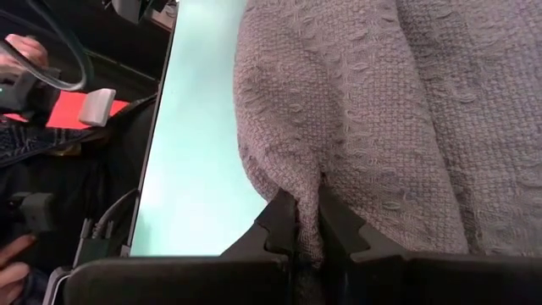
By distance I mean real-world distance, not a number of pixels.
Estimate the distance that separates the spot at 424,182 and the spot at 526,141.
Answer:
approx. 4.8 cm
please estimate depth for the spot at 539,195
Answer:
approx. 10.3 cm
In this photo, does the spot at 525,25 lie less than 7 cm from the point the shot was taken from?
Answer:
nope
